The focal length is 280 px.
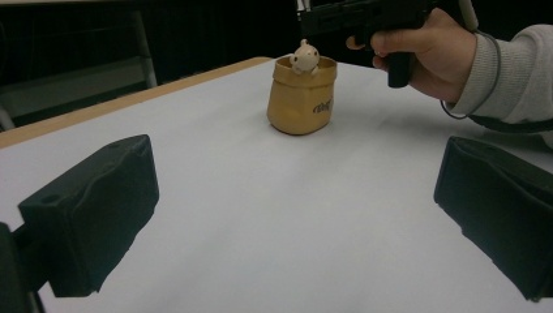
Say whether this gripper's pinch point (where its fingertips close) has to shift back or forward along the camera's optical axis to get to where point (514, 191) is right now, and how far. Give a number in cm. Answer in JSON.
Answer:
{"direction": "back", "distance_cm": 5.3}

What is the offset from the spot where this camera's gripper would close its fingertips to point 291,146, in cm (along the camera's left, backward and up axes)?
(-0.7, -21.2, 1.3)

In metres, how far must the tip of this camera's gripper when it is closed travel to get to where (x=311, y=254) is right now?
0.11

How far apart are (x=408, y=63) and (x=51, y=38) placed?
1839 millimetres

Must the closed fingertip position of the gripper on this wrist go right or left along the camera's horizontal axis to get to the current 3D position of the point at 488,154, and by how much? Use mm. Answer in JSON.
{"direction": "right", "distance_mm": 40}

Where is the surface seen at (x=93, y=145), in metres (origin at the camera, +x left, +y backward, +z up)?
(0.209, -0.321, 0.013)

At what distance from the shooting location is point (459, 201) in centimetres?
7.2

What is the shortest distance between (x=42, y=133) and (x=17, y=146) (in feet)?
0.22

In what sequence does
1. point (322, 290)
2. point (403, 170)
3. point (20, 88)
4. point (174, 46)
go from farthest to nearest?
point (174, 46), point (20, 88), point (403, 170), point (322, 290)

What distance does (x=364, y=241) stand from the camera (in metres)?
0.21

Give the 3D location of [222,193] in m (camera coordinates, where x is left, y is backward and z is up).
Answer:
(0.048, -0.253, -0.033)

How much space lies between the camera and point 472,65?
288mm

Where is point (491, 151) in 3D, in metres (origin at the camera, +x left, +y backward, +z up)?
(-0.052, -0.068, 0.001)

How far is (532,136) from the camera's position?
1.174 ft

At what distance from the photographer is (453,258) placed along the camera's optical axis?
0.646 ft

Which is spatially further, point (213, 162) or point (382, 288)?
point (213, 162)

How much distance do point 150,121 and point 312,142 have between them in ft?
0.71

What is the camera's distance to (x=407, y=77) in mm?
341

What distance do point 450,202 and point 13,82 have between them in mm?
1917

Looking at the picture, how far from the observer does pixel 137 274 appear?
18.3cm

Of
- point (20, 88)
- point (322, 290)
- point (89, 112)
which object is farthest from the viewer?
point (20, 88)

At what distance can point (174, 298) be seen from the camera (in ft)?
0.56

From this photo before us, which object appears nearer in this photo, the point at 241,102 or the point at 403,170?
the point at 403,170

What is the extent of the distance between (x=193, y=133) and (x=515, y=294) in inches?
12.86

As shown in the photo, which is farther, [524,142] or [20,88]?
[20,88]

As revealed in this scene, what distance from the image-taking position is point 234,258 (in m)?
0.20

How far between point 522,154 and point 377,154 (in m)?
0.17
